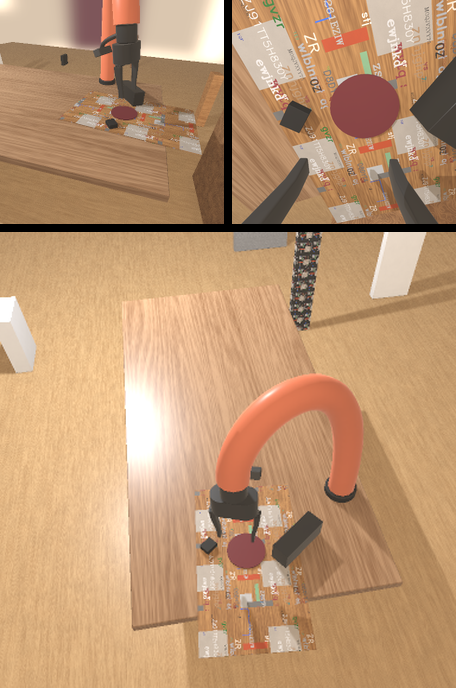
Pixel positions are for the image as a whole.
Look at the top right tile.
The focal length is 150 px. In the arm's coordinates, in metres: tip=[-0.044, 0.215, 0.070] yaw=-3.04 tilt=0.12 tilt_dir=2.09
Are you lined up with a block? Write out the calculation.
Block: pixel (295, 116)
Where the gripper would land: (349, 119)
Gap right in the picture ≈ -0.075 m
Gap up in the picture ≈ 0.014 m
Picture right, in the arm's axes = (cos(yaw), sin(yaw)) = (cos(-3.04), sin(-3.04)) = (-0.995, -0.101)
Picture up, in the arm's axes = (-sin(yaw), cos(yaw)) = (0.101, -0.995)
Move = gap right * picture right + gap up * picture up = -0.075 * (-0.995, -0.101) + 0.014 * (0.101, -0.995) = (0.076, -0.006) m
New position = tip + move = (-0.044, 0.215) + (0.076, -0.006) = (0.032, 0.209) m
Distance to move = sqrt(0.076^2 + (-0.006)^2) = 0.076 m
Lined up (within 0.02 m)? 0.076 >= 0.02, so no
